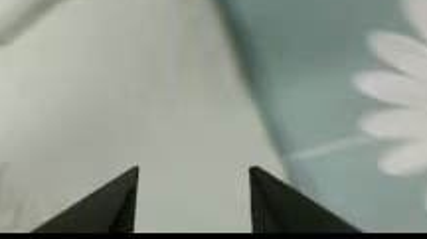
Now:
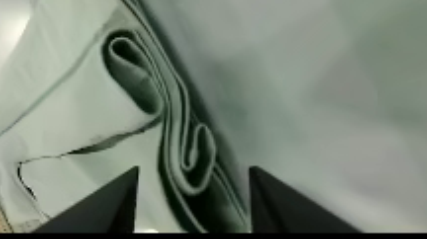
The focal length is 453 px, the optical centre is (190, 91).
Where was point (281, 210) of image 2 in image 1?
on the gripper
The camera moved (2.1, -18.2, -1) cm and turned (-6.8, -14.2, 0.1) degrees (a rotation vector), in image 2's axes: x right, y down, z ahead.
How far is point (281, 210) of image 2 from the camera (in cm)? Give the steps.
In image 1: it moves with the camera, so can't triangulate
Depth ≈ 15.2 cm
